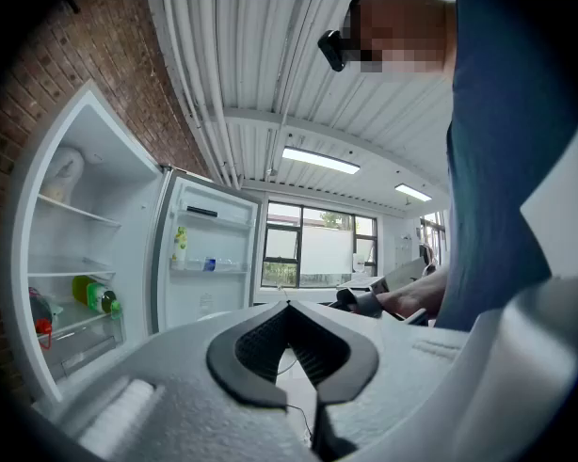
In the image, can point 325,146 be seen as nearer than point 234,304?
No

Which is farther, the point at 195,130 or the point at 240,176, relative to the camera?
the point at 240,176

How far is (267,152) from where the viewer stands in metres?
2.316

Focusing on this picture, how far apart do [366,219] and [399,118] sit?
2.924 metres

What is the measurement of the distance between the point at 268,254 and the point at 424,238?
4.896 metres

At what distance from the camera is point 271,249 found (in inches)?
127.04

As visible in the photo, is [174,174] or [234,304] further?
[234,304]

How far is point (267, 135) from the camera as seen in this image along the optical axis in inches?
75.53

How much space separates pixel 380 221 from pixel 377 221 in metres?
0.087

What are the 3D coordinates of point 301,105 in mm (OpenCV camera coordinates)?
(148, -1534, 1409)

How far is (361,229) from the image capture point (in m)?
3.755

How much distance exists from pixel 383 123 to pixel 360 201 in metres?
2.407

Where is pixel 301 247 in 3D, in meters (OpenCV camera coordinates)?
(0.302, 0.405, 3.358)

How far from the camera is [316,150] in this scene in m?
2.149

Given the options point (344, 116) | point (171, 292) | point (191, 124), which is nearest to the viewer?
point (171, 292)

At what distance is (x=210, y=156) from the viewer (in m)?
1.879

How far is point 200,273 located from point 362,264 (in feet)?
12.575

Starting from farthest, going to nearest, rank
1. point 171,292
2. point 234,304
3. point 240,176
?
point 240,176 → point 234,304 → point 171,292

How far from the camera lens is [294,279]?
127.71 inches

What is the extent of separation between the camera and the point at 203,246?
1.842 ft

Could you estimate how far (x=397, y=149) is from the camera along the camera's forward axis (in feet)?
5.925

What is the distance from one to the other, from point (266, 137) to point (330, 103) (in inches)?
41.60

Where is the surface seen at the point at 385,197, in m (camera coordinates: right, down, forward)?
(2.596, -0.926, 3.344)
